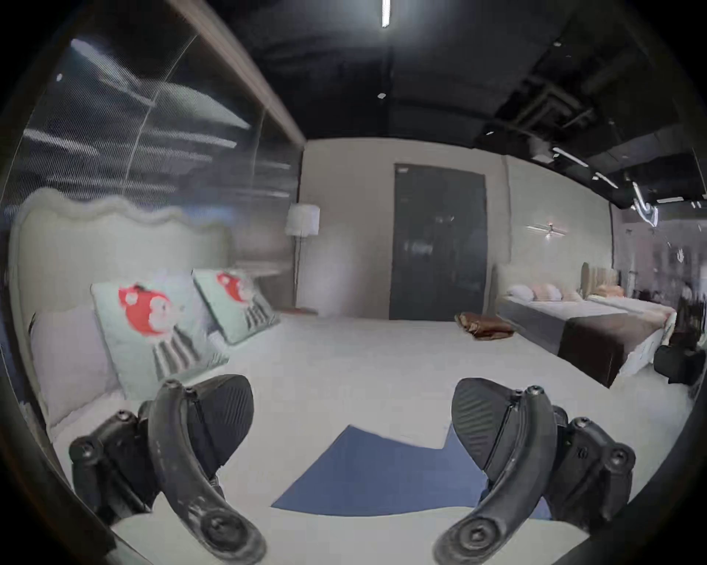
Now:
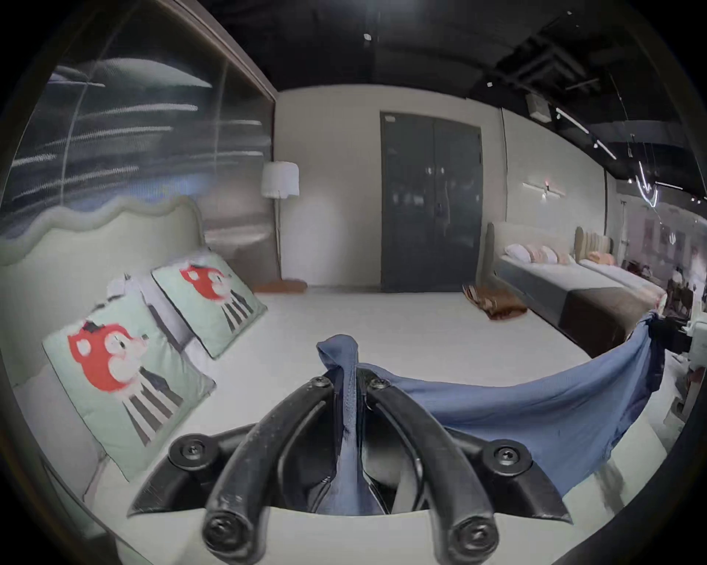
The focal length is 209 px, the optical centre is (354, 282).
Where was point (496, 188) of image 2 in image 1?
[501, 233]
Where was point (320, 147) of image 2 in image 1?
[340, 195]
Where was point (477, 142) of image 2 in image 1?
[482, 189]
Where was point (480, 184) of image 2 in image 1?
[485, 230]
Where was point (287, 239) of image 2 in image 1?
[304, 275]
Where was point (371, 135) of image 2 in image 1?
[385, 186]
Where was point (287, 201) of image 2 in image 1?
[307, 242]
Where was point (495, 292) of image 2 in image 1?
[485, 319]
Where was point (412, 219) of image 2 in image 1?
[420, 264]
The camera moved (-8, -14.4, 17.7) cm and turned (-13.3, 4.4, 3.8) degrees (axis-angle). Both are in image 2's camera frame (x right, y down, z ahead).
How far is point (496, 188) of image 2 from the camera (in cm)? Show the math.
In image 1: (501, 233)
Lens distortion: too large to triangulate
Estimated depth ~ 238.4 cm
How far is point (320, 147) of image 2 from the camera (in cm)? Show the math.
In image 1: (340, 195)
Lens distortion: too large to triangulate
Estimated depth ~ 229.5 cm
